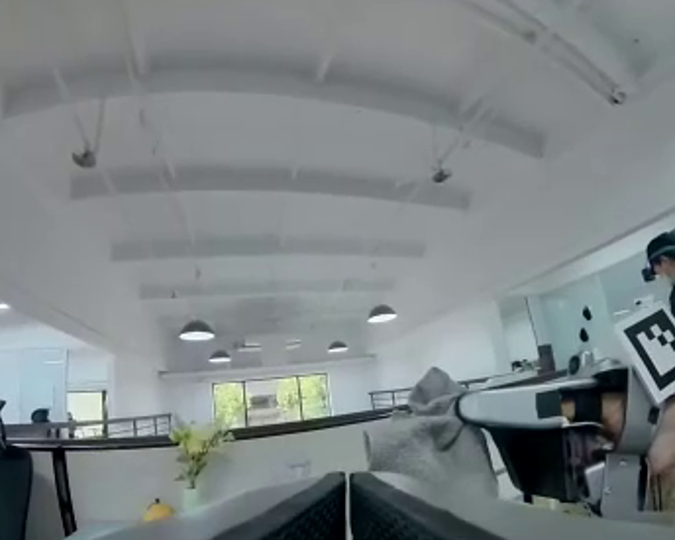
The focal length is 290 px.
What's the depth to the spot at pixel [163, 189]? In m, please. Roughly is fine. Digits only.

3.3

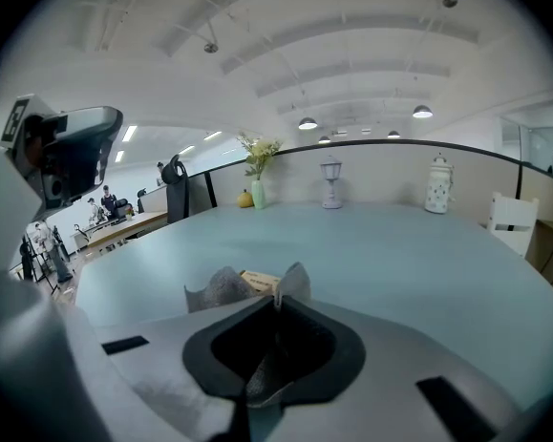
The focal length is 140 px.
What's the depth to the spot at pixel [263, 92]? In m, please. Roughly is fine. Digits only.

3.4

